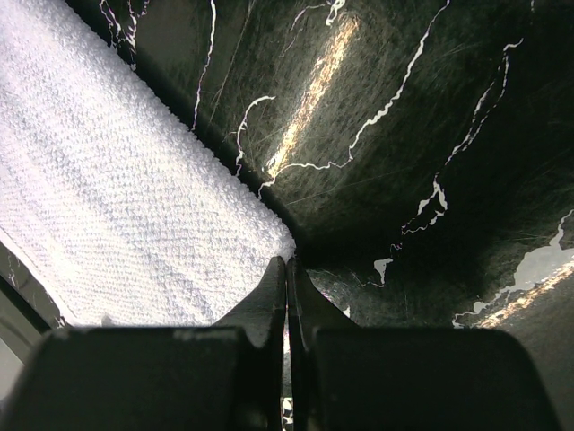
Let me know the depth of the spot at pixel (353, 209). Report lengths in inches. Answer in JSON. -> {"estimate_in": 5.1}
Let me know the depth of the spot at pixel (198, 55). Report lengths in inches. Answer in JSON. -> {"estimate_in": 5.4}
Let me know the depth of the spot at pixel (510, 289). Report lengths in inches. Answer in JSON. -> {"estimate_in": 4.4}
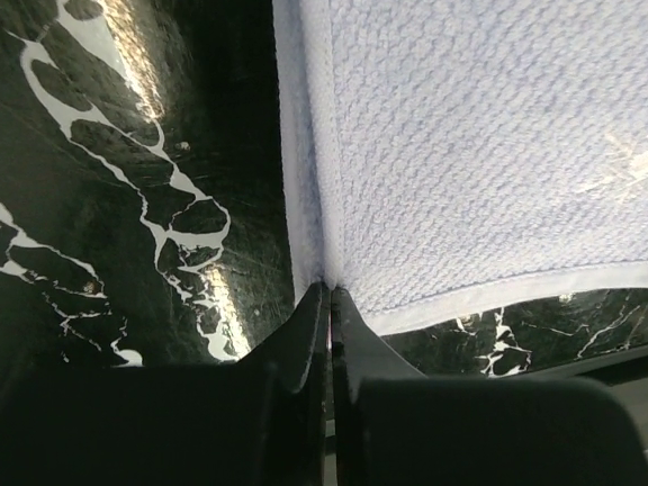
Let me know the depth of the spot at pixel (371, 21). Report lengths in inches. Answer in JSON. -> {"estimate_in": 4.3}
Let me know the depth of the spot at pixel (68, 344). Report lengths in inches. Answer in JSON. -> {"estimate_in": 6.3}
Let me know the depth of the spot at pixel (534, 339). Report lengths in inches. Answer in JSON. -> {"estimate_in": 8.6}
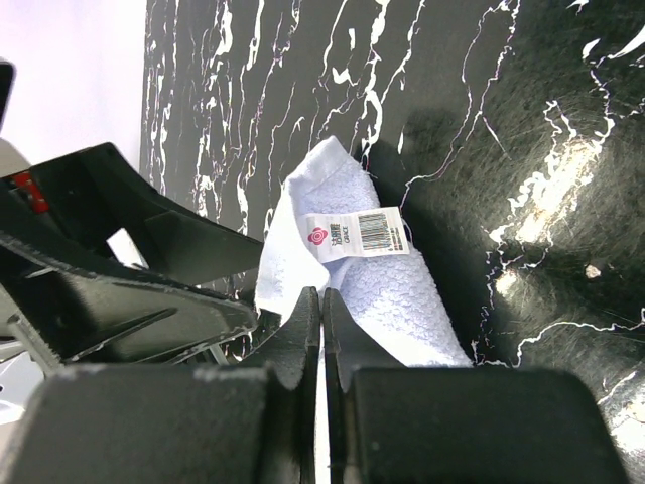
Let me know the depth of the spot at pixel (181, 48). Report lengths in inches. Answer in JSON. -> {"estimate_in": 16.1}
Let me know the depth of the spot at pixel (6, 135). Report lengths in inches. Answer in JSON. -> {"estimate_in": 20.9}
Let me know the depth of the spot at pixel (480, 261). Report lengths in inches. Answer in JSON. -> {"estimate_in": 6.7}
